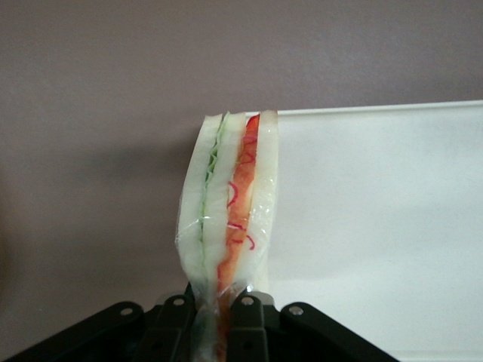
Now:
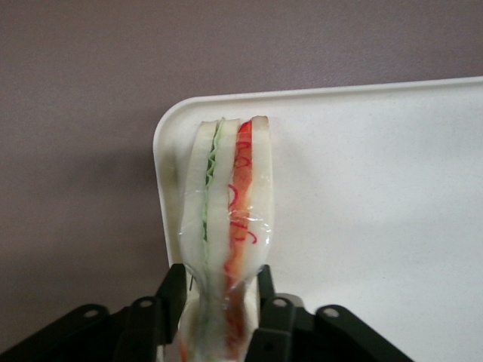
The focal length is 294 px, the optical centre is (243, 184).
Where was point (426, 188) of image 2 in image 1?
[427, 188]
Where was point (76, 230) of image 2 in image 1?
[139, 216]
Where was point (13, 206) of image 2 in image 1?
[89, 195]
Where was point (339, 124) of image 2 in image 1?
[357, 135]
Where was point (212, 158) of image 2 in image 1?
moved
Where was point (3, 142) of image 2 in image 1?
[85, 144]
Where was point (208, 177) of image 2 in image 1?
moved
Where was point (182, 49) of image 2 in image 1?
[233, 73]
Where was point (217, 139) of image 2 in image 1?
moved
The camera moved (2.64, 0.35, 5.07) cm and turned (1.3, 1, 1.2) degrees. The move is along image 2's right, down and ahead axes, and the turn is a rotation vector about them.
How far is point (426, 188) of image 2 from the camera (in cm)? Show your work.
In image 1: (427, 188)
Lens distortion: small
Without the rotation = (427, 188) rotated by (-1.3, -1, -1.2) degrees = (420, 191)
Shift in x = 420 - 426 = -6 px, too small to triangulate
Estimated depth: about 21.1 cm
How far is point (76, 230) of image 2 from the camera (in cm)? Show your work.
In image 1: (139, 216)
Lens distortion: small
Without the rotation = (139, 216) rotated by (-1.3, -1, -1.2) degrees = (134, 225)
Shift in x = 134 - 76 = 58 px
Pixels from centre = 134 - 243 = -109 px
Depth = (focal length * move right - pixels from centre * move ahead) / shift = (294 * 2.64 - (-109) * 5.07) / 58 = (776.16 - (-552.63)) / 58 = 1328.79 / 58 = 22.9 cm
